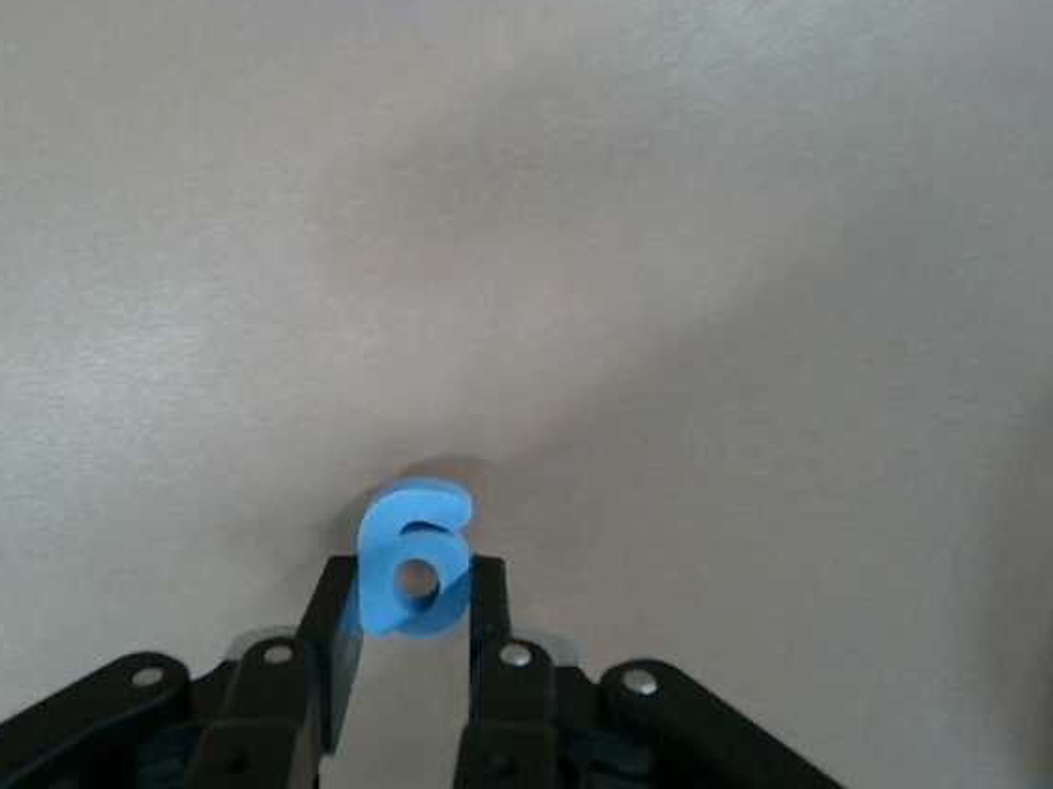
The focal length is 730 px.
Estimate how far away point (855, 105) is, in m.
0.158
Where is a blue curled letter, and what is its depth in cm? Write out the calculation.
Pixel: (413, 518)
Edges: (415, 478), (415, 634)
Size in pixels = 634 - 478 = 156 px
Actual size ≈ 3.3 cm
Depth = focal length · actual size / size in pixels = 730 · 3.3 / 156 = 15.4 cm
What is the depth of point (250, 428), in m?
0.165
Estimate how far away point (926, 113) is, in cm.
15.8
